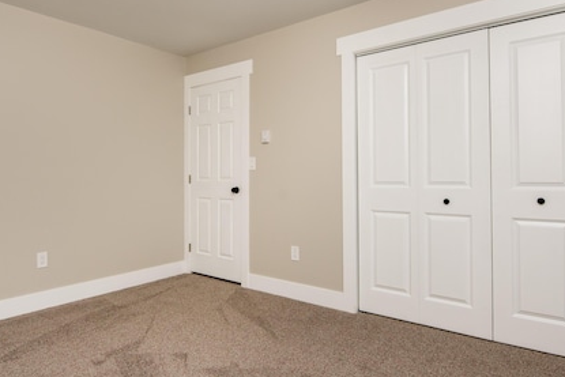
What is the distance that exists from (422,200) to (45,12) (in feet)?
11.0

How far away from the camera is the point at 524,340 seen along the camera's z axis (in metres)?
2.52

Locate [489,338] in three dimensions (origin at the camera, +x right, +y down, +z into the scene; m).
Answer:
(1.34, 0.98, 2.63)

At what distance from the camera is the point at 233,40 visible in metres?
3.68

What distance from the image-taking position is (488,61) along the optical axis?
2.59 metres

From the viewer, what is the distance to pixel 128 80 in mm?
3587

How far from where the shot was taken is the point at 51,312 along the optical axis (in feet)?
9.38

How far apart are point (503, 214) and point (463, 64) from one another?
1041 mm

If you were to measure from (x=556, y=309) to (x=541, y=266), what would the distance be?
0.85 feet

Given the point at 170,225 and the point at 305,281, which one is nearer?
the point at 305,281

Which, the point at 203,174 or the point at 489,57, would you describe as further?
the point at 203,174

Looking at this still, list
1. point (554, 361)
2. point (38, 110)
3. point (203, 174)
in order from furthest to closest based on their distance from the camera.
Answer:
point (203, 174) → point (38, 110) → point (554, 361)

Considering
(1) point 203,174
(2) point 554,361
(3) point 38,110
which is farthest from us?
(1) point 203,174

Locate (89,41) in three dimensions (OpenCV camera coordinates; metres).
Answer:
(-1.79, -1.35, 3.23)

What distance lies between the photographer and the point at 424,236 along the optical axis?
2.86m

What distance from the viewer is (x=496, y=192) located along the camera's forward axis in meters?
2.60

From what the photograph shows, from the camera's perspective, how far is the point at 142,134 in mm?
3739

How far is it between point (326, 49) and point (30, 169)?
265 cm

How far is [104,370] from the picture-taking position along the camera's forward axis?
6.58 ft

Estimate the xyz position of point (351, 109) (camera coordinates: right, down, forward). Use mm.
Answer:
(548, -645, 3075)

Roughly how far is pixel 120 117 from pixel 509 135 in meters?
3.23

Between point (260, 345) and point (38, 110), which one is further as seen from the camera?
point (38, 110)

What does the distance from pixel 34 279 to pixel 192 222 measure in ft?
5.42
